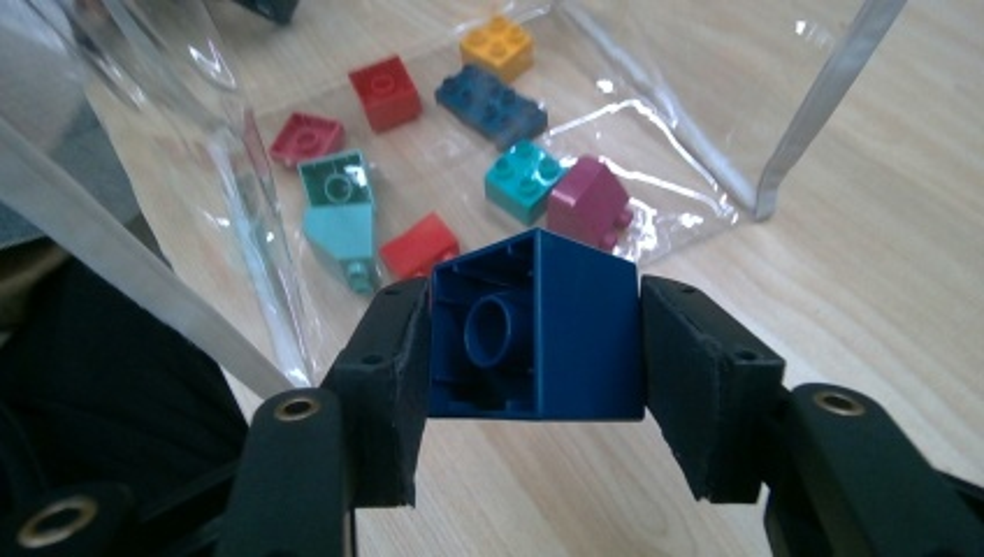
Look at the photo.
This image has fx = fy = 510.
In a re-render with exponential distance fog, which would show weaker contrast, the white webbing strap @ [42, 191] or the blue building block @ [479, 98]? the blue building block
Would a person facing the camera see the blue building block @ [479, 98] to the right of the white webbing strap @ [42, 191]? no
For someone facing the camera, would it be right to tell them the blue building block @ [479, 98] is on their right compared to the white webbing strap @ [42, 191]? no
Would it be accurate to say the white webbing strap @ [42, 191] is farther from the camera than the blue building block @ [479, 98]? no
